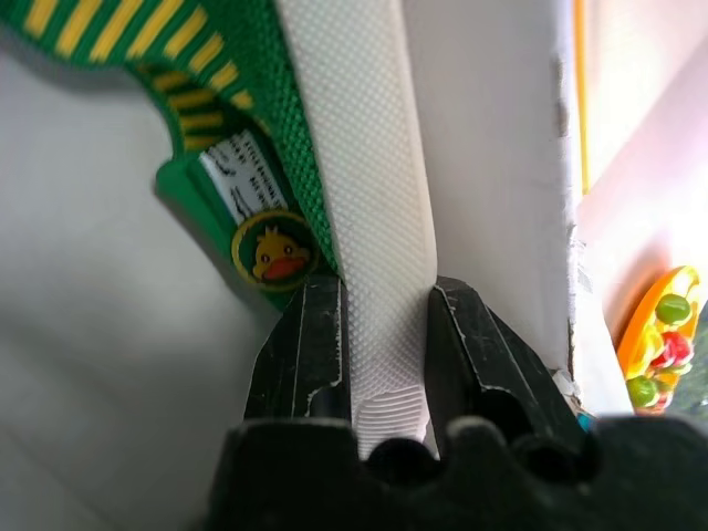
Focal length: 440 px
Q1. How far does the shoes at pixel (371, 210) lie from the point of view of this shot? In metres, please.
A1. around 0.080 metres

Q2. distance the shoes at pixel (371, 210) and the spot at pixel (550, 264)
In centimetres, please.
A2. around 4.1 centimetres

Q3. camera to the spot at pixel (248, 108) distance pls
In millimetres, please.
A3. around 85 millimetres

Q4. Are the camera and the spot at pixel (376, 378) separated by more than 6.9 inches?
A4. nope

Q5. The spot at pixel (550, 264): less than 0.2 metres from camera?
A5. yep

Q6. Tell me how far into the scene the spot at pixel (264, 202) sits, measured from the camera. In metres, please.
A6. around 0.102 metres

